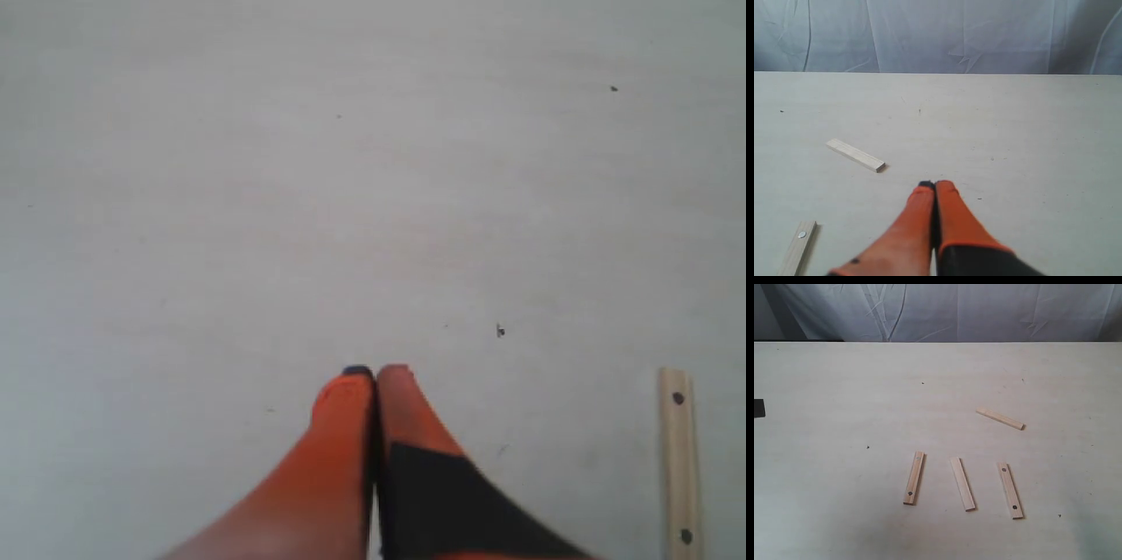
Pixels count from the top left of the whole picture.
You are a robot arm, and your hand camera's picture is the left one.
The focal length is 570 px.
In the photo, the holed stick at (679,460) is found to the right of the gripper.
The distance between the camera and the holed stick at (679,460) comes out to 13 inches.
